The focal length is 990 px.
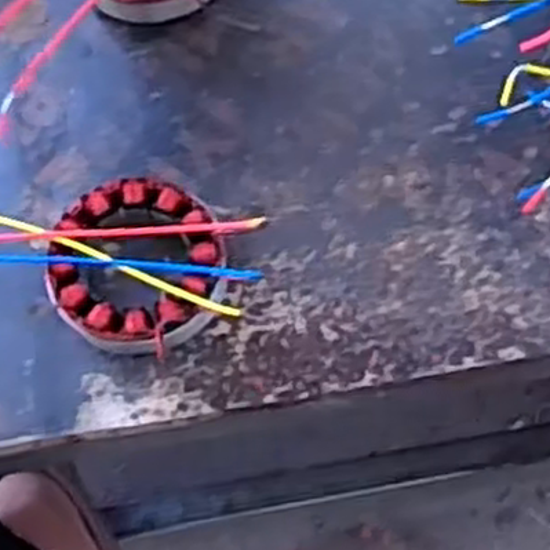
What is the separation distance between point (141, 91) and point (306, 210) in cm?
11.6

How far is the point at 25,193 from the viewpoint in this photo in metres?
0.54

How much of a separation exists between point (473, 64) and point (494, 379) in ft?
1.78

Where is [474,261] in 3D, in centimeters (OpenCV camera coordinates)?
(10.3, -0.7, 50.8)

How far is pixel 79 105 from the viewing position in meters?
0.56

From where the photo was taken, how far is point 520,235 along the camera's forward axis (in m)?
0.51

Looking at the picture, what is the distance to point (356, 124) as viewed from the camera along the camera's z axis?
54.4cm

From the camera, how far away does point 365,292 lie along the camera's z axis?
508 millimetres

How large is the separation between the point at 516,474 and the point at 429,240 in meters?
0.56

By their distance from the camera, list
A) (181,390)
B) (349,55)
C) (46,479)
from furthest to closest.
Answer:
(46,479), (349,55), (181,390)

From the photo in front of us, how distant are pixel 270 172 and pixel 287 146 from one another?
0.02 meters

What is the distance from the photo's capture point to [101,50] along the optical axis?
56.7cm

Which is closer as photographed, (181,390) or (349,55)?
(181,390)

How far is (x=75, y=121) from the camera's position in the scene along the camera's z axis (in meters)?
0.56

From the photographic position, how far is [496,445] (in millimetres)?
851

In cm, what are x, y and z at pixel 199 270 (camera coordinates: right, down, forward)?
(-3.7, -0.2, 48.8)

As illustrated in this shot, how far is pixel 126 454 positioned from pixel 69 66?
21.07 inches

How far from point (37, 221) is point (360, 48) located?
20.1cm

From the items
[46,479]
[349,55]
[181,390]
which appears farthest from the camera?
[46,479]

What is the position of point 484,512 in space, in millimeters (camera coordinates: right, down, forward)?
(215, 243, 990)

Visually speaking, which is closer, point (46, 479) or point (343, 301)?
point (343, 301)

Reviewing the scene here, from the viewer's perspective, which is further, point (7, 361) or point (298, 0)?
point (298, 0)

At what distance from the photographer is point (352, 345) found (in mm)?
497
